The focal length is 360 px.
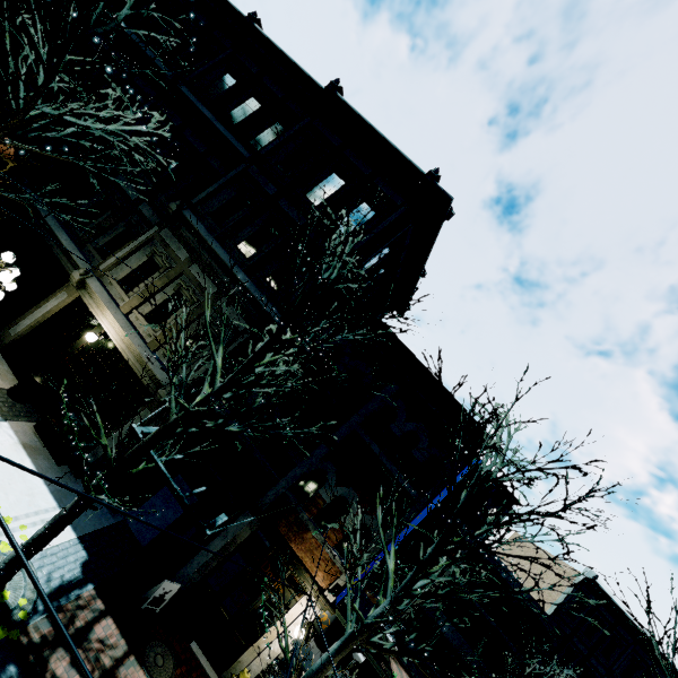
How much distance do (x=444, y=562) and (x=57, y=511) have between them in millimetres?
9535

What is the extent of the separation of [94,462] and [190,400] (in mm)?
3055

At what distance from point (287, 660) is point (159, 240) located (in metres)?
12.1

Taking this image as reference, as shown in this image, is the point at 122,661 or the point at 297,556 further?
the point at 297,556

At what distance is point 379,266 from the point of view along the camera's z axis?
553 inches

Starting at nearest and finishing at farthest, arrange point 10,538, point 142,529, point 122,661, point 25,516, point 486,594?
point 10,538 → point 486,594 → point 122,661 → point 25,516 → point 142,529

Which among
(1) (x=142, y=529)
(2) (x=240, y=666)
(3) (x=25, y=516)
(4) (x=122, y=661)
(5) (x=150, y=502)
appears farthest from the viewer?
(5) (x=150, y=502)

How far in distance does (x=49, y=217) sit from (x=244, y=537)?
12.6 meters

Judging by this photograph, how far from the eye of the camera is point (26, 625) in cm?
682

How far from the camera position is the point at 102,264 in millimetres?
12184

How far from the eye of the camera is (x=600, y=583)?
26.5 m

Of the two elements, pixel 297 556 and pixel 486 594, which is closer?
pixel 486 594

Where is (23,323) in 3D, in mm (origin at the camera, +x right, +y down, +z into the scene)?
(-10169, -502, 11831)

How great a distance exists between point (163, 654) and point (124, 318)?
29.8ft

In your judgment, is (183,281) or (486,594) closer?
(486,594)

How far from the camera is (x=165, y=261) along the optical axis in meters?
12.2

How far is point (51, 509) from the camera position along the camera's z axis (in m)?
9.10

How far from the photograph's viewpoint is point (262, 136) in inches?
544

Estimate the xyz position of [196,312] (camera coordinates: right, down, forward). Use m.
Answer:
(-4.56, -0.86, 11.62)

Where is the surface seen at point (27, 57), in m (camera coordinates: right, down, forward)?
(-12.58, -11.40, 14.87)

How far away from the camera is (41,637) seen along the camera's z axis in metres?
6.91

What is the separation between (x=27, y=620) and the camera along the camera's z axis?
22.6 ft

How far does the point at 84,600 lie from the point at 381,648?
660cm
